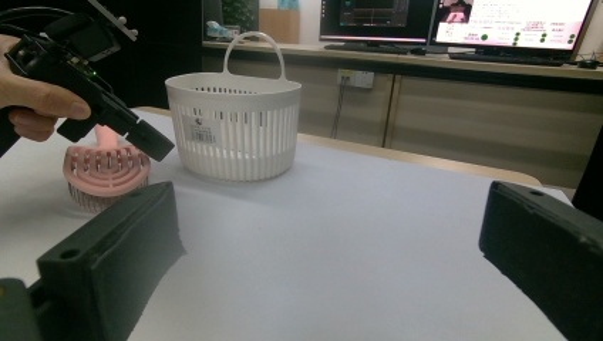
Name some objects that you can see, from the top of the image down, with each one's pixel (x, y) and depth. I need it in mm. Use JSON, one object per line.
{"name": "computer monitor", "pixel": [361, 22], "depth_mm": 1707}
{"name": "computer monitor", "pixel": [549, 29], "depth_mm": 1360}
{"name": "computer monitor", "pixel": [168, 44], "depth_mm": 1299}
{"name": "black keyboard", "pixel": [344, 47], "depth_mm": 1651}
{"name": "black keyboard", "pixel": [454, 56], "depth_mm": 1424}
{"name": "white power socket", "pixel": [354, 78], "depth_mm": 1445}
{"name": "white plastic basket", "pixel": [228, 127], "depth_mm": 314}
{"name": "pink hair brush", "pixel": [97, 176], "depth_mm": 279}

